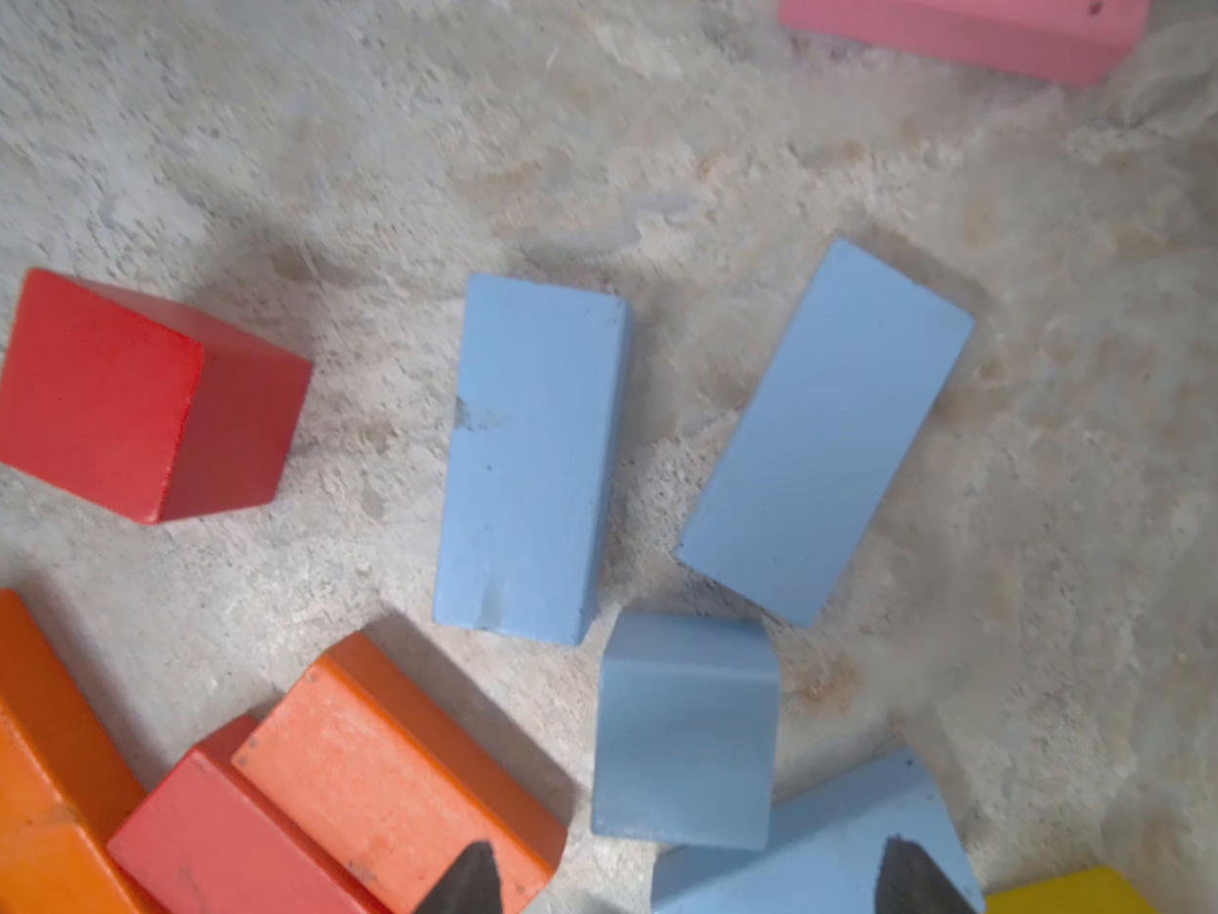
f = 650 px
**Question:** Hey, can you tell me if one of the blue building blocks is narrower than 0.6 inches? Answer in JSON.
**Answer:** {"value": false}

**Question:** Across the image, toward the blue brick at (793, 898), which way does one of the blue building blocks need to go? Left or right? Answer in JSON.
**Answer:** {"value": "right"}

**Question:** On screen, relative to the blue brick at (793, 898), is the blue building blocks up or down? Answer in JSON.
**Answer:** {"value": "up"}

